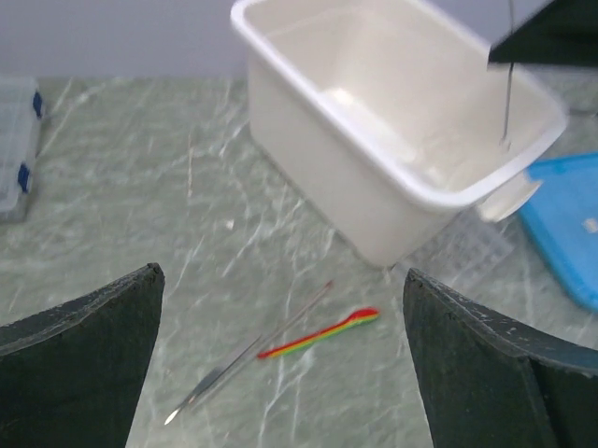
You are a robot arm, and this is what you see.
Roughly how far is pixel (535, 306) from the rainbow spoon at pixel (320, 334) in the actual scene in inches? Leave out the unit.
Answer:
10.9
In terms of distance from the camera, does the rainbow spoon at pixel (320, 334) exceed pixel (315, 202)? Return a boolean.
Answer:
false
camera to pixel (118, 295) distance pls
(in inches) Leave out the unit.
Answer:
4.3
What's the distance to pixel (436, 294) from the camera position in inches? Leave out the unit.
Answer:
4.5
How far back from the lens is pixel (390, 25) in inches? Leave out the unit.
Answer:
21.0
